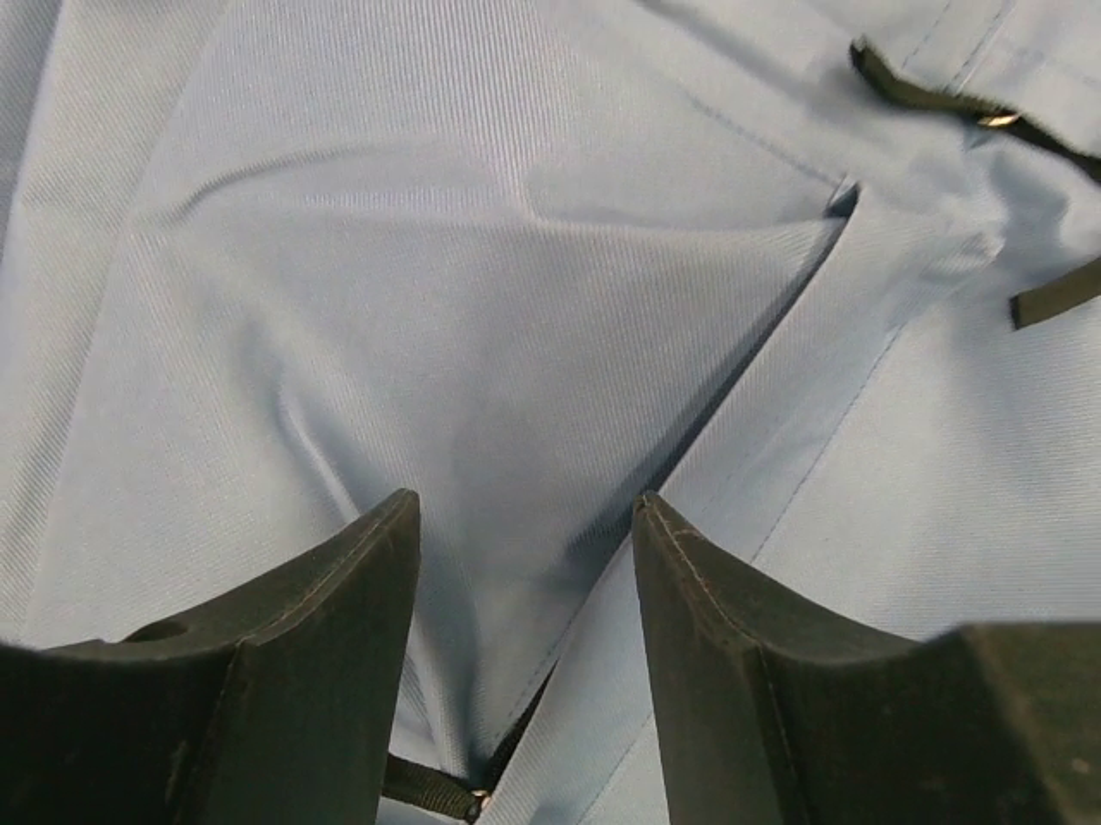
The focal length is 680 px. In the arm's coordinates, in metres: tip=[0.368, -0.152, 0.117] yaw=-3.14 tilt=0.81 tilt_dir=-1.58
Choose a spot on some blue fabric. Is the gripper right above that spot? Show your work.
Blue fabric: at (516, 293)
Going straight down, the gripper lands at: (529, 487)
Offset right in the picture ≈ -0.003 m
Offset up in the picture ≈ 0.049 m
Picture right, in the arm's axes = (cos(yaw), sin(yaw)) = (cos(-3.14), sin(-3.14)) = (-1.000, -0.002)
Picture up, in the arm's axes = (-sin(yaw), cos(yaw)) = (0.002, -1.000)
Move = offset right × picture right + offset up × picture up = -0.003 × (-1.000, -0.002) + 0.049 × (0.002, -1.000) = (0.003, -0.049) m
Target = tip + move = (0.368, -0.152) + (0.003, -0.049) = (0.371, -0.201) m
Length of the move = √(0.003² + (-0.049)²) = 0.049 m
Lined up (within 0.02 m)? 0.049 ≥ 0.02, so no
